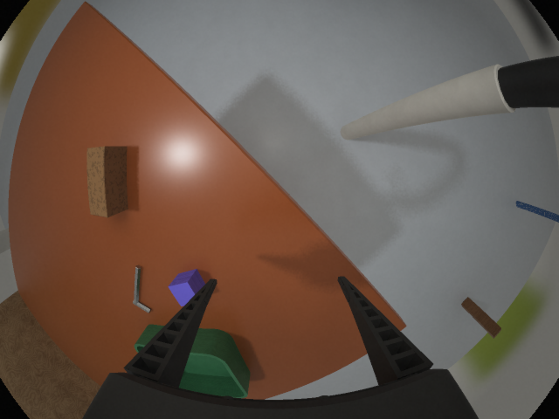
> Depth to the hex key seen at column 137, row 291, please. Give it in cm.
23.5
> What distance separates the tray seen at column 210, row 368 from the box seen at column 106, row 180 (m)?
0.357
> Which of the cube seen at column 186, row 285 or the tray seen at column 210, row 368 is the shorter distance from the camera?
cube
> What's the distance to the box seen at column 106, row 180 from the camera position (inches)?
6.5
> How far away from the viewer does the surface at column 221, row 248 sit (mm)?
222
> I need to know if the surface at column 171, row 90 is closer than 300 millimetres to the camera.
Yes
